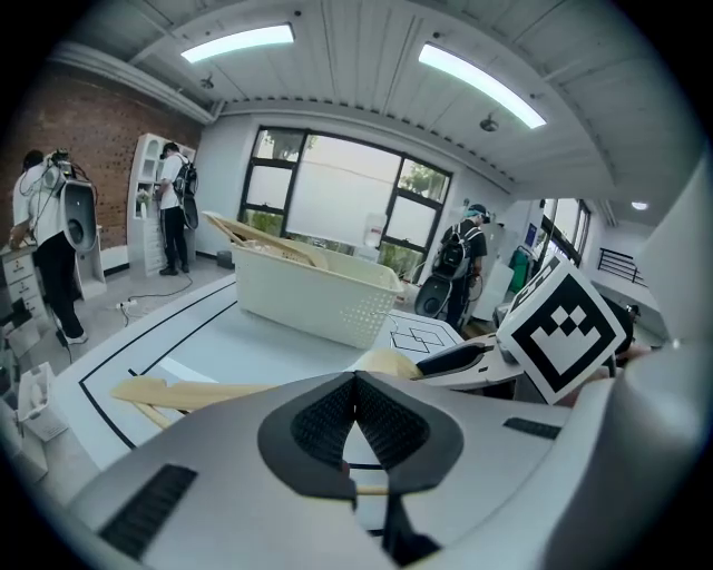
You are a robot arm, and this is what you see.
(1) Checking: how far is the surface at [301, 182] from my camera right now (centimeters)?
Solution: Approx. 257.1 centimeters
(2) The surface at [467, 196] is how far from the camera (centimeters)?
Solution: Approx. 242.6 centimeters
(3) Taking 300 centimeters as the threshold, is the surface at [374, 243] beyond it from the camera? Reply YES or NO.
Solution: NO
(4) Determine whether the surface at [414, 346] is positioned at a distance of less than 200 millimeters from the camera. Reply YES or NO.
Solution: NO
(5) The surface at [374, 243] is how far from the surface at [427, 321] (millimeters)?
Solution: Approx. 1948 millimeters
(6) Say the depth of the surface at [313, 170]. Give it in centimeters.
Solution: Approx. 252.0 centimeters
